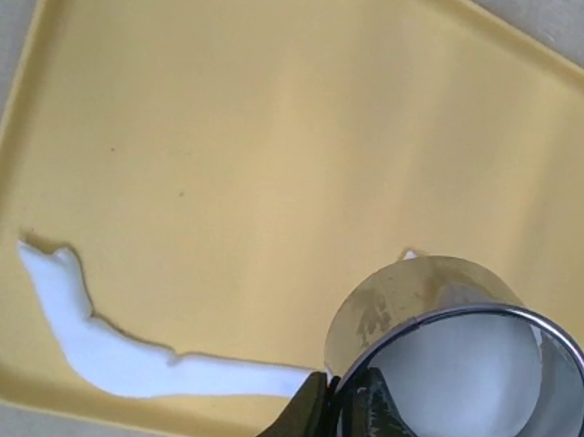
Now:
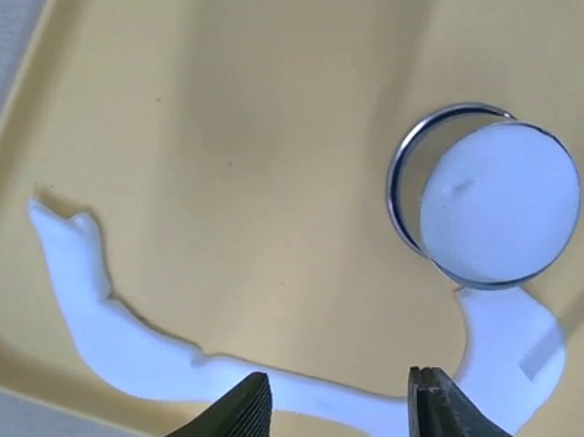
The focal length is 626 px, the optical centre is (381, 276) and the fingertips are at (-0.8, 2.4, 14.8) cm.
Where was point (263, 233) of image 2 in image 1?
[217, 248]
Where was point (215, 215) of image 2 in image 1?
[174, 238]
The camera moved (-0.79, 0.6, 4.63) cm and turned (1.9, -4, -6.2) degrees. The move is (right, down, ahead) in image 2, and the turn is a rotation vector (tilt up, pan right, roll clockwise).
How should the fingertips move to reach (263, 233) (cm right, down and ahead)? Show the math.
In image 1: (217, 248)
Lens distortion: small
With the camera's turn undone = (217, 248) rotated by (-1.9, 4, 6.2) degrees = (266, 254)
Disparity in y = 254 - 233 = 21 px
Pixels from centre = 254 - 276 = -22 px
Depth = (focal length * move down - pixels from centre * move ahead) / disparity = (626 * 0.6 - (-22) * 4.63) / 21 = (375.6 - (-101.86)) / 21 = 477.46 / 21 = 22.7 cm
Right of the camera = (x - centre x) * depth / focal length = (263 - 381) * 22.7 / 626 = -4.3 cm
Down from the camera = (y - centre y) * depth / focal length = (233 - 276) * 22.7 / 626 = -1.6 cm
From the fingertips = (right, down, depth) - fingertips = (-4.3, -1.6, 22.7) - (-0.8, 2.4, 14.8) = (-3.5, -4.0, 7.9) cm
Between the fingers? no
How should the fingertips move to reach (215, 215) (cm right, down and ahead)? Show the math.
In image 1: (174, 238)
Lens distortion: small
With the camera's turn undone = (174, 238) rotated by (-1.9, 4, 6.2) degrees = (226, 240)
Disparity in y = 240 - 215 = 25 px
Pixels from centre = 240 - 276 = -36 px
Depth = (focal length * move down - pixels from centre * move ahead) / disparity = (626 * 0.6 - (-36) * 4.63) / 25 = (375.6 - (-166.68)) / 25 = 542.28 / 25 = 21.7 cm
Right of the camera = (x - centre x) * depth / focal length = (215 - 381) * 21.7 / 626 = -5.8 cm
Down from the camera = (y - centre y) * depth / focal length = (215 - 276) * 21.7 / 626 = -2.1 cm
From the fingertips = (right, down, depth) - fingertips = (-5.8, -2.1, 21.7) - (-0.8, 2.4, 14.8) = (-5.0, -4.5, 6.9) cm
Between the fingers? no
